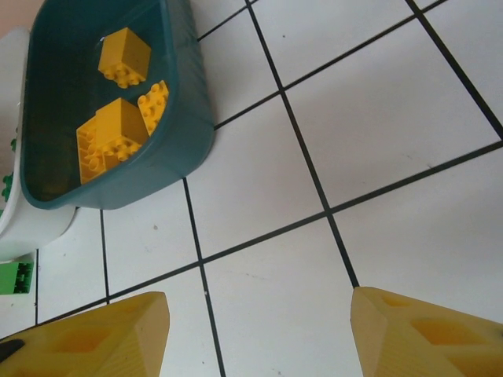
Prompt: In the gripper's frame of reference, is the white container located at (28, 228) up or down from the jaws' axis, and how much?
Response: down by 78 mm

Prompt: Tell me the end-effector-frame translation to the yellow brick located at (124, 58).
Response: left by 120 mm; up by 56 mm; forward by 242 mm

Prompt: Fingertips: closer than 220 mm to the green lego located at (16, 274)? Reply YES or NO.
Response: NO

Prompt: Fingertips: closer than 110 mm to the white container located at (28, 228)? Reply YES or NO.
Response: NO

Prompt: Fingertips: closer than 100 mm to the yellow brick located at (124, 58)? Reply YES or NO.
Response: NO

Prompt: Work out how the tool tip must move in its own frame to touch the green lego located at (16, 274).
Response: left by 237 mm; down by 139 mm; forward by 169 mm

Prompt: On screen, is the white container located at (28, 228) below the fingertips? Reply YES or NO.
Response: NO

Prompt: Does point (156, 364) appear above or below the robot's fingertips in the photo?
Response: below

